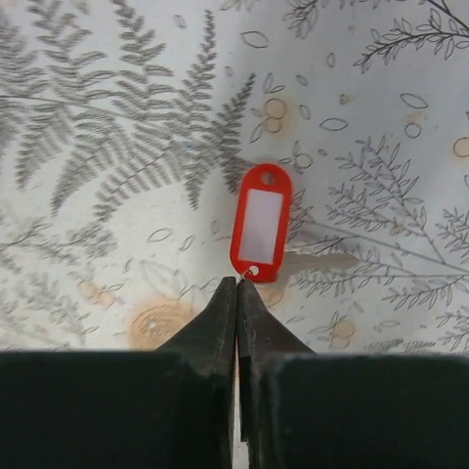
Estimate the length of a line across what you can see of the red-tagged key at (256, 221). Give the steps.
True size ≈ 2.1 cm
Endpoints: (236, 218), (287, 227)
Size in pixels = √((287 − 236)² + (227 − 218)²) = 52 px
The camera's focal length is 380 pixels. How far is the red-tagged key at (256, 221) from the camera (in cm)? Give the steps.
Depth = focal length × true size / size in pixels = 380 × 2.1 / 52 = 15.3 cm
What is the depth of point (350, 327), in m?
0.187
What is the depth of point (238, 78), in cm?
15.1
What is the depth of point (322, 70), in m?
0.147
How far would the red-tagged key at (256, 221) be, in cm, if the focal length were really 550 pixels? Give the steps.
Depth = focal length × true size / size in pixels = 550 × 2.1 / 52 = 22.2 cm
